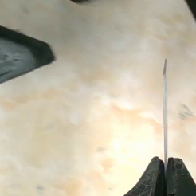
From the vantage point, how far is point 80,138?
0.329 metres

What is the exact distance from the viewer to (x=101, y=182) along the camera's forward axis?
12.50 inches

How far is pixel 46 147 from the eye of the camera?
35.2cm

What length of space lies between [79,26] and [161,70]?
91 millimetres

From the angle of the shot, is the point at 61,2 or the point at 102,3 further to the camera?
the point at 61,2

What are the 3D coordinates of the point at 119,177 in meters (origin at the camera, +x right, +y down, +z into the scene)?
(0.020, 0.070, 0.306)

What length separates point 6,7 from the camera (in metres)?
0.375

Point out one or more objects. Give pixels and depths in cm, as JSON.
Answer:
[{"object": "credit card", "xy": [165, 109], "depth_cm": 28.0}]

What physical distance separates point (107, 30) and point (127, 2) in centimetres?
3.0

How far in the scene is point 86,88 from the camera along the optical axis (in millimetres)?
323

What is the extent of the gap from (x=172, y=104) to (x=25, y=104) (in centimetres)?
15.7

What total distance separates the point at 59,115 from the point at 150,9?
0.132 m

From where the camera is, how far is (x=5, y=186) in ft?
1.262

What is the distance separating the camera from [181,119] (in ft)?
0.893

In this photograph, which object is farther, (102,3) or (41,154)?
(41,154)

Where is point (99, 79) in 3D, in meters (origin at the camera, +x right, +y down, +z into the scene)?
(0.002, -0.016, 0.315)

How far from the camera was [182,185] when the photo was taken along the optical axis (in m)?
0.103

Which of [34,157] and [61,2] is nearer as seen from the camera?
[61,2]
